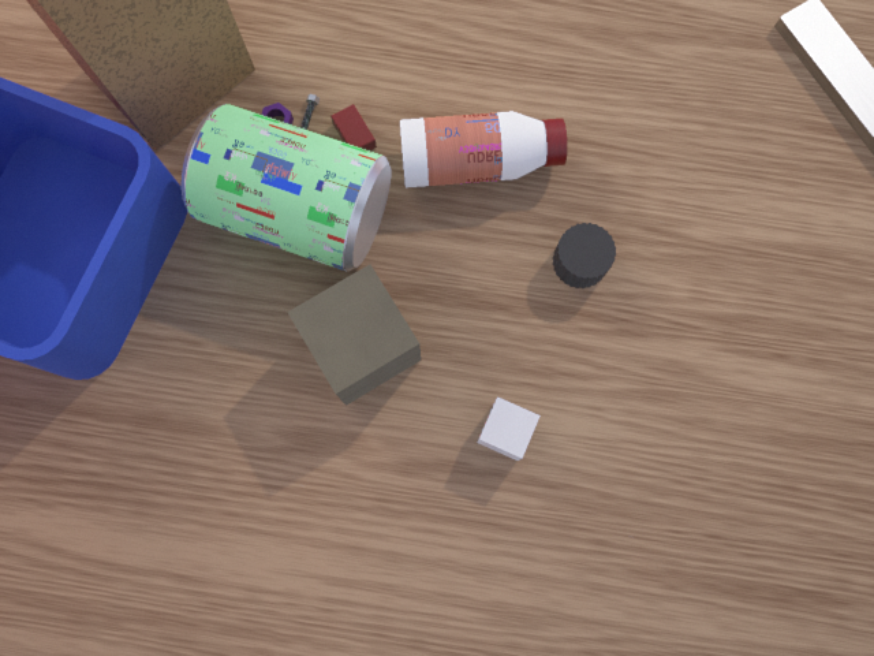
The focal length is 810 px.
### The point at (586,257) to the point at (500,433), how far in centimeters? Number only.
12.3

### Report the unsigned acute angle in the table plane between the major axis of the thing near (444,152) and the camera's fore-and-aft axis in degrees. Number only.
84

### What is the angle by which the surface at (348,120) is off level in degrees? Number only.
0

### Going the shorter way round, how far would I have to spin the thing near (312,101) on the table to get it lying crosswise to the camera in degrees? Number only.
76

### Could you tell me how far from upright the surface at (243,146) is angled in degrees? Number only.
85

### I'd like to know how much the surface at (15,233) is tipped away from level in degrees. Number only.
0

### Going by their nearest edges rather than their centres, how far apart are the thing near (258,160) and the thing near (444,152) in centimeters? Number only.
0.8

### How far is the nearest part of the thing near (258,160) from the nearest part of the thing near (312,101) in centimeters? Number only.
2.4

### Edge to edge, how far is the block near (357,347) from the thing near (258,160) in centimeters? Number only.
1.0

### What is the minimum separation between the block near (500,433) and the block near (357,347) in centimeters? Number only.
5.4

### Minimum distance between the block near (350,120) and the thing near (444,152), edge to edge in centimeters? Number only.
1.7

